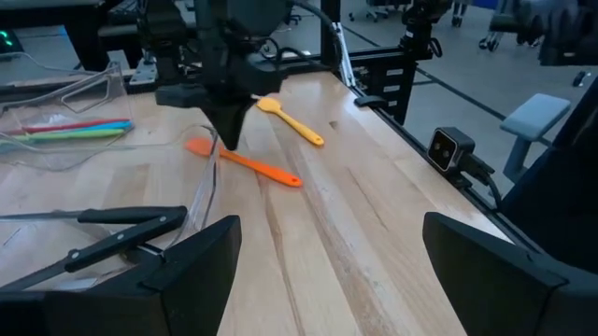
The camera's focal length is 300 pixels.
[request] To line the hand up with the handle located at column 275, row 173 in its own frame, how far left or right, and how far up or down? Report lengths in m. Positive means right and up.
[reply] [-0.045, -0.080]
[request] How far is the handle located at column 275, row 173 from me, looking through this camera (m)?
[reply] 0.390
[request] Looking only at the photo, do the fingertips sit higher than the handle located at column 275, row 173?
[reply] no
